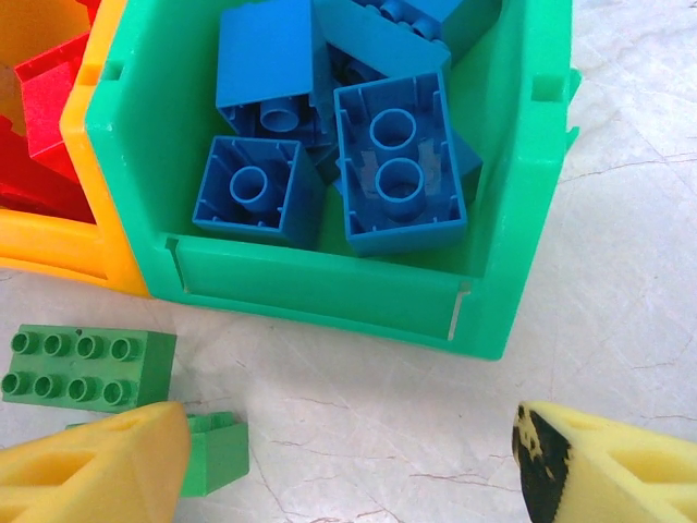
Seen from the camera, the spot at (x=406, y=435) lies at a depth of 15.4 cm.
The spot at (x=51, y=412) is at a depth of 18.8 cm.
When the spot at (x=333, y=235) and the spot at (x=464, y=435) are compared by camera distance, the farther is the spot at (x=333, y=235).
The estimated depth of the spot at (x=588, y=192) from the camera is 16.0 cm.
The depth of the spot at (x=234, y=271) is 13.6 cm.
